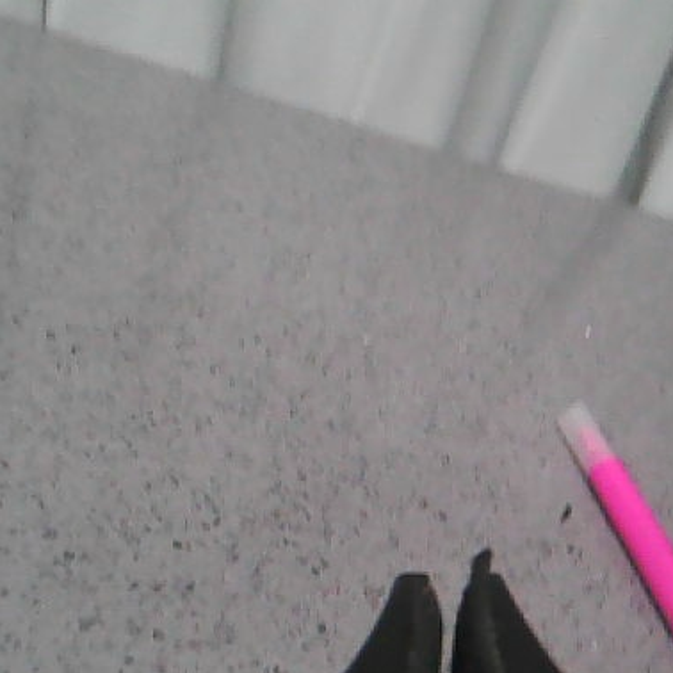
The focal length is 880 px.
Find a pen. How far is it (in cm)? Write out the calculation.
Position in the image: (648, 543)
Edges: (626, 550), (663, 529)
Size in the image = √((663 − 626)² + (550 − 529)²) = 43 px
Physical size ≈ 1.7 cm
Distance = focal length × physical size / size in the image = 880 × 1.7 / 43 = 34.8 cm
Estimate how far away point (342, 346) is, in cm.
39.3
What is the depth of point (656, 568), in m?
0.333
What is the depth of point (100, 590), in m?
0.262
